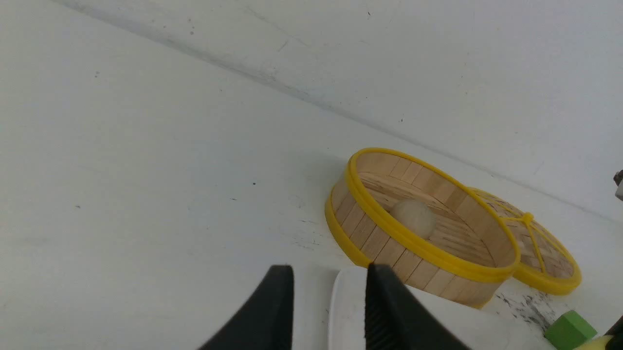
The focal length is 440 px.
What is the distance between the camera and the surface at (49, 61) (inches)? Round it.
Depth: 21 in.
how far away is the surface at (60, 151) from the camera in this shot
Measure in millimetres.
Roughly 405 mm from the viewpoint.
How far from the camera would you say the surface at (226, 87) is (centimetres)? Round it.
Its depth is about 70 cm.
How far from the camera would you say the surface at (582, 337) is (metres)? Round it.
Maybe 0.49 m.
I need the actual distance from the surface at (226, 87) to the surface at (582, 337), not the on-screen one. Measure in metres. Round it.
It comes to 0.58 m.
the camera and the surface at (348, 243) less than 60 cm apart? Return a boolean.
True
